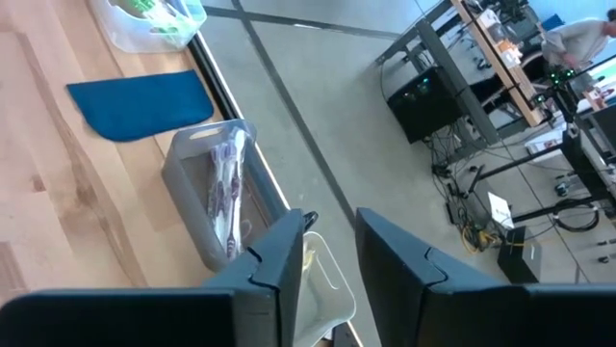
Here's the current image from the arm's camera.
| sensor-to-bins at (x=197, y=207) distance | 0.41 m |
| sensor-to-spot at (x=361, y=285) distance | 1.71 m |
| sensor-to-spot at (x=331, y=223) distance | 1.77 m |
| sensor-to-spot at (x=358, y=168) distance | 2.14 m |
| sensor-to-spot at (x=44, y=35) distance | 0.43 m |
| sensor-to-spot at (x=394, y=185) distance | 2.31 m |
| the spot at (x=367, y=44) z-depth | 3.00 m |
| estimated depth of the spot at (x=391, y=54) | 2.89 m |
